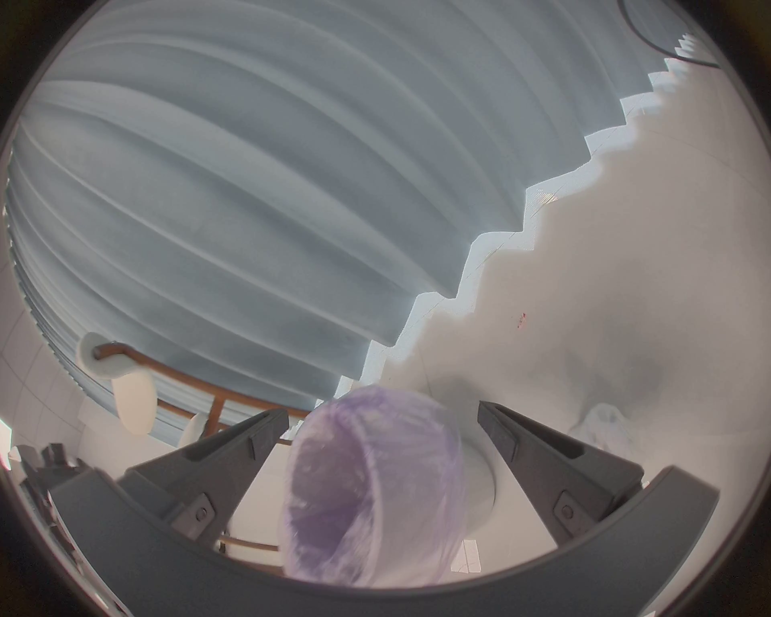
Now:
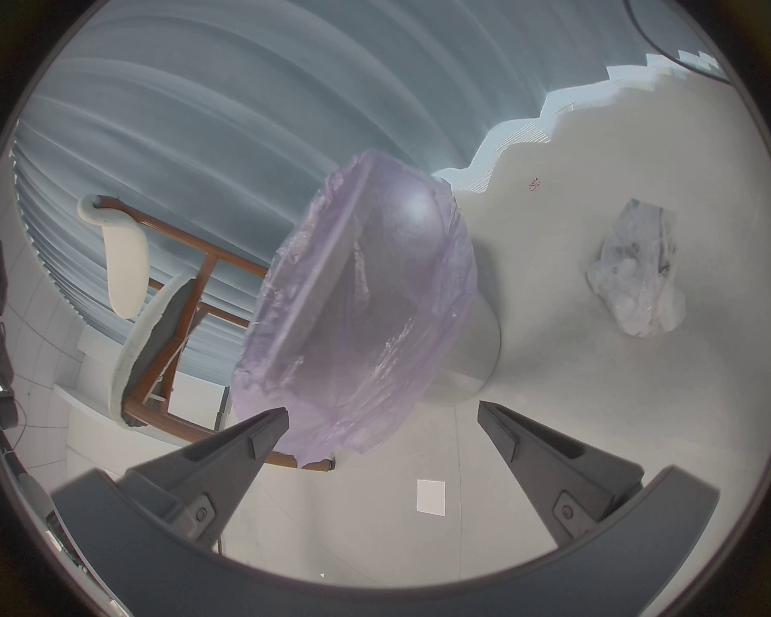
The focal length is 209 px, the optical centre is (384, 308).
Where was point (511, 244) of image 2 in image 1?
[501, 393]
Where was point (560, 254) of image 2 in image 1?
[546, 411]
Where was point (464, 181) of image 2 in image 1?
[451, 302]
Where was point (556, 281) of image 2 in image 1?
hidden
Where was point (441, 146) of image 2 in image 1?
[425, 279]
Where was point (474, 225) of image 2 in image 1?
[466, 363]
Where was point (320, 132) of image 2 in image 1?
[304, 281]
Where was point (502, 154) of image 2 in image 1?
[485, 271]
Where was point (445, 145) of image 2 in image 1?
[429, 279]
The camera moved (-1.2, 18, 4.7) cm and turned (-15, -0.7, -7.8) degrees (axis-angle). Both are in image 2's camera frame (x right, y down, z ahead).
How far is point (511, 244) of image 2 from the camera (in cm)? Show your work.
Match in image 1: (501, 393)
Lens distortion: too large to triangulate
Depth ≈ 28.2 cm
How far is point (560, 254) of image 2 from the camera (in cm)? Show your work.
Match in image 1: (546, 411)
Lens distortion: too large to triangulate
Depth ≈ 21.4 cm
